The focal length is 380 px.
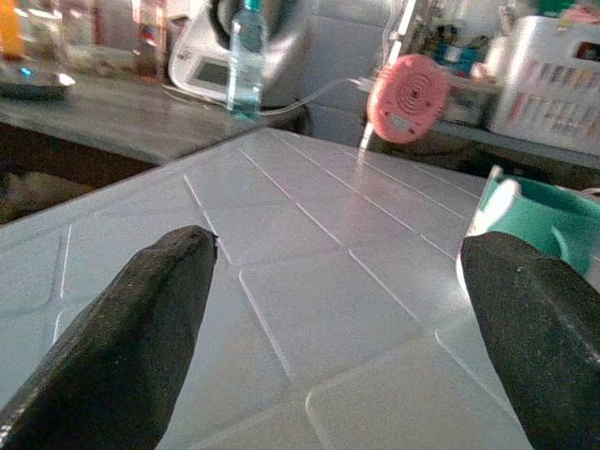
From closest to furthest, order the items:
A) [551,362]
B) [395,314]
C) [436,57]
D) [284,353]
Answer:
1. [551,362]
2. [284,353]
3. [395,314]
4. [436,57]

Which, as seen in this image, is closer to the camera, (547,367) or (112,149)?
(547,367)

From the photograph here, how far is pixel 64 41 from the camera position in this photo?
1.015 m

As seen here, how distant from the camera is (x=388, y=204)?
1.537 feet

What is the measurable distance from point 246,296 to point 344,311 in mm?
66

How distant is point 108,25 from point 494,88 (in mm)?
1061

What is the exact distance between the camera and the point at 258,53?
72.7 cm

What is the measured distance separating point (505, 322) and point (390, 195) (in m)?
0.435

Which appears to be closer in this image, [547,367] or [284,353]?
[547,367]

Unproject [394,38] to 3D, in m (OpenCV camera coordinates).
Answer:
(0.169, -0.317, 0.669)

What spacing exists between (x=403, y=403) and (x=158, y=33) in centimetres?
107.2

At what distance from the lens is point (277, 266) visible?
0.936 feet

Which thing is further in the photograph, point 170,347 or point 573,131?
point 573,131

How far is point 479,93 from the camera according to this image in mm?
686

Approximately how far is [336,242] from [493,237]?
25.1 cm

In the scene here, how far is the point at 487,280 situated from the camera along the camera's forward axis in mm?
89

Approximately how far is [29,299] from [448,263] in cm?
31.7

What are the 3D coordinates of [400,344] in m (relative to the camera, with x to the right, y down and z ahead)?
(0.063, 0.078, 0.233)

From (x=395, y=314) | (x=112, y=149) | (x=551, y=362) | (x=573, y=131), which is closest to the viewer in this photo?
(x=551, y=362)

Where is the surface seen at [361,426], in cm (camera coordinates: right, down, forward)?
(2.9, 9.7, 17.5)

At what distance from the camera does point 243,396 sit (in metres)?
0.176

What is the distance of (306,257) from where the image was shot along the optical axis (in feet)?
1.009

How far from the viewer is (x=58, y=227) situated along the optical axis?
0.277 metres
